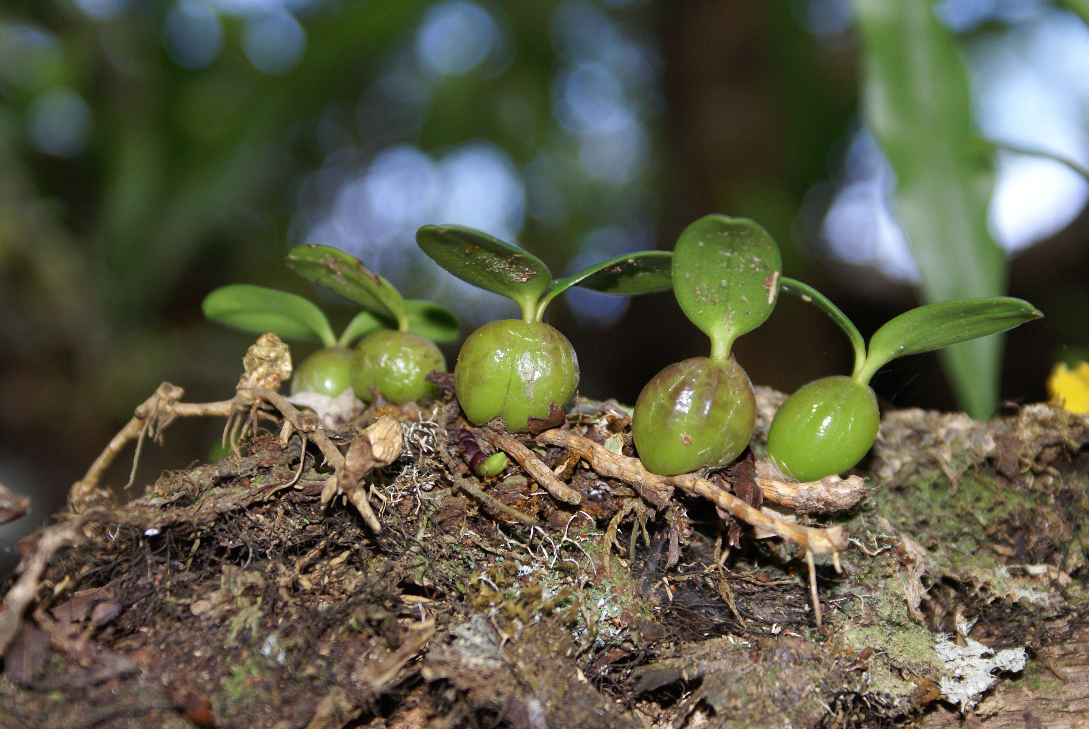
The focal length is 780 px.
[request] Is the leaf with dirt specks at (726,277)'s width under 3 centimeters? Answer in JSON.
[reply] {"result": true}
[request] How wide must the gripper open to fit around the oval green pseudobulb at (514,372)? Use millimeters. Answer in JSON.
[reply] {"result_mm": 14}
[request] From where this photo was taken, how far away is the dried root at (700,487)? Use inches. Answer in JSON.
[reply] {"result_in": 3.7}
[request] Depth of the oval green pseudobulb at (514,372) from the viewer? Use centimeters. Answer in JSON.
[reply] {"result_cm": 9.9}
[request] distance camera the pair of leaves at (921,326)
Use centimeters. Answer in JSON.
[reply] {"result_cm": 9.9}
